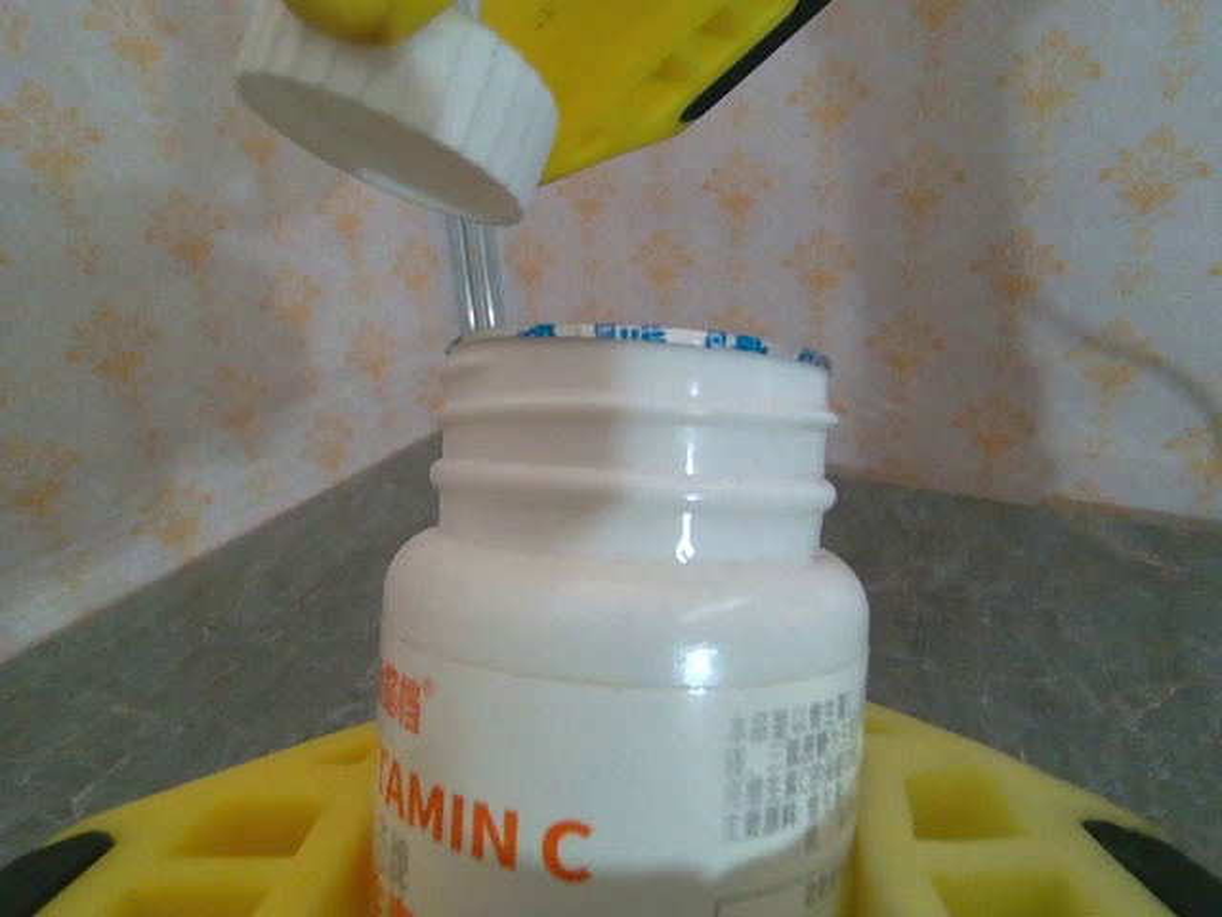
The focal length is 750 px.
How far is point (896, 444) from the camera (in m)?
0.63
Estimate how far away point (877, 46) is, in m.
0.53
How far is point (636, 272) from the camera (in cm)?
68.9
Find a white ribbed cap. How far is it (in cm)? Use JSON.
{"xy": [443, 119], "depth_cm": 8.8}
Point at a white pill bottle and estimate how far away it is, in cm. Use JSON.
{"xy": [625, 635], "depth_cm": 5.3}
